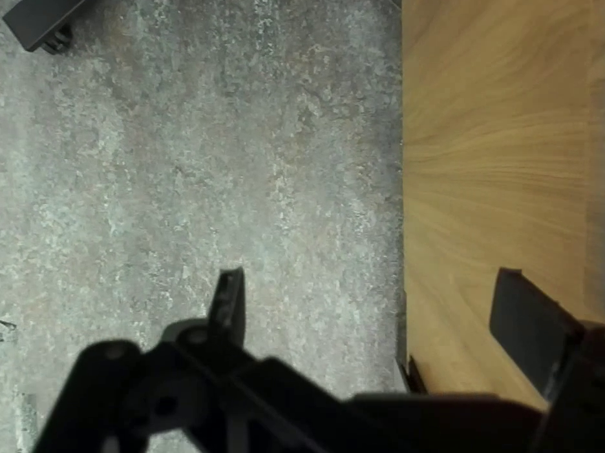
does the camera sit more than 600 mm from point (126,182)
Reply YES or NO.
YES.
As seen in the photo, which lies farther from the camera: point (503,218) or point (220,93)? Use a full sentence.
In terms of distance to the camera, between point (503,218) and point (220,93) the larger belongs to point (220,93).
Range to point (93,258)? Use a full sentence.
The camera is separated from point (93,258) by 915 mm.
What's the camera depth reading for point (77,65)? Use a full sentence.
Along the camera's viewing axis, point (77,65) is 869 mm out.
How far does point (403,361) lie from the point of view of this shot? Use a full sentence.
The depth of point (403,361) is 899 mm.
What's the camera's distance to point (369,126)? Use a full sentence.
By my estimate, point (369,126) is 848 mm from the camera.
